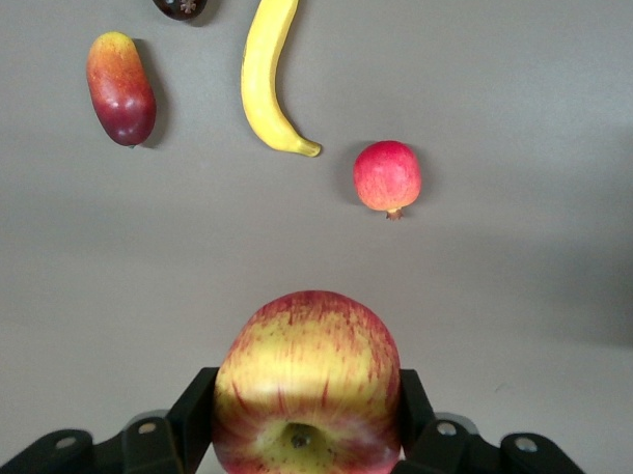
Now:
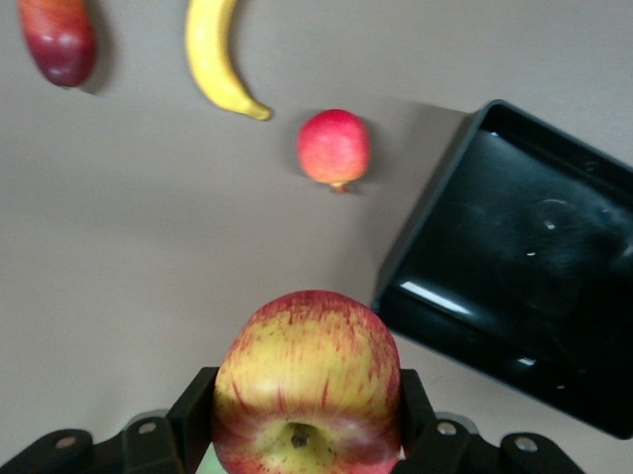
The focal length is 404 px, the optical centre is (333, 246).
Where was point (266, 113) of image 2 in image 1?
[316, 150]
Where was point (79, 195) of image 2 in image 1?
[144, 243]
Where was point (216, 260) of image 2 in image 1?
[276, 293]
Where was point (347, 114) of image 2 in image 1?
[397, 144]
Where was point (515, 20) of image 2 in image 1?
[550, 39]
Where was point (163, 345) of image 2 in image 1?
hidden
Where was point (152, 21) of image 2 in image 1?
[205, 76]
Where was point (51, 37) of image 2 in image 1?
[118, 103]
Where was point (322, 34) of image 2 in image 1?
[365, 72]
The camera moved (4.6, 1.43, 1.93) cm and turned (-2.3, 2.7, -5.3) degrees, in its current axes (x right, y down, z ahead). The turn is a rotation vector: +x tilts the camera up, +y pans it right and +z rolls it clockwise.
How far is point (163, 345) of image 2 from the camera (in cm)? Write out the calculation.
In image 1: hidden, so can't triangulate
Depth ≈ 57.1 cm
